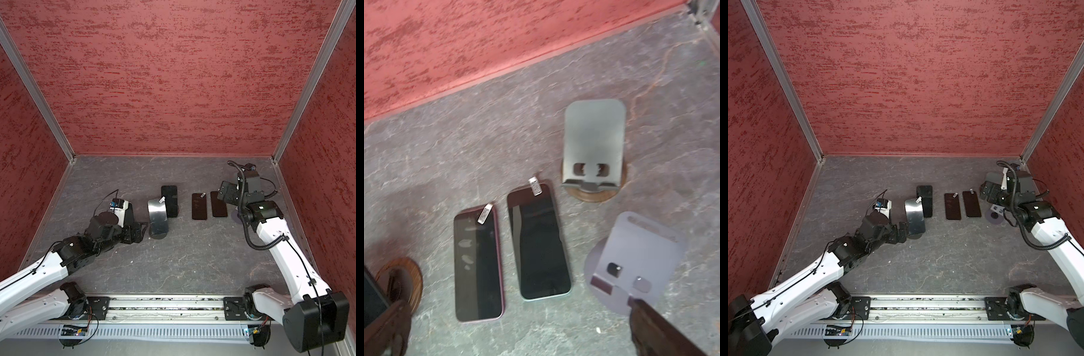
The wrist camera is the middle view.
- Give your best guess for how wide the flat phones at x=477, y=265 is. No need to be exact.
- 3 inches
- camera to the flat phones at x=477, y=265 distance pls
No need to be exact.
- 13 inches
